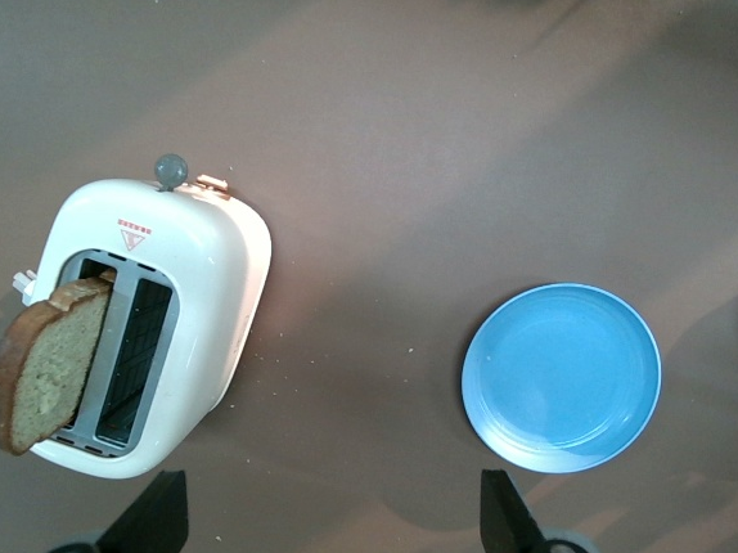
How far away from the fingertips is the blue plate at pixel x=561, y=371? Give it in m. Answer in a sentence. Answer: Measured at the fingertips, my distance to the blue plate is 0.414 m.
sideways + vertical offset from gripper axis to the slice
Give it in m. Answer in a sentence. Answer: The sideways and vertical offset from the gripper's axis to the slice is 0.190 m left and 0.008 m up.
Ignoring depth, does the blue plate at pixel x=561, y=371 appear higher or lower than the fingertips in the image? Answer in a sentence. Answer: The blue plate at pixel x=561, y=371 is higher in the image.
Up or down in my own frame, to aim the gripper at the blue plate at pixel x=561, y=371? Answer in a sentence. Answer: In the gripper's own frame, the vertical direction toward the blue plate at pixel x=561, y=371 is down.
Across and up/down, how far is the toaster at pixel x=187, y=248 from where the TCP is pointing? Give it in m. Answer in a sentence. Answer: Centering the claw on the toaster means moving it 0.114 m left and 0.076 m up.
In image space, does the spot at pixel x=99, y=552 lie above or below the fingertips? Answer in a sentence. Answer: In the frame, the spot at pixel x=99, y=552 is below the fingertips.
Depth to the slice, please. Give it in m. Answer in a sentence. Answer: The estimated depth of the slice from the camera is 0.304 m.
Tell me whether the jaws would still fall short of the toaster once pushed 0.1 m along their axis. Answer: yes
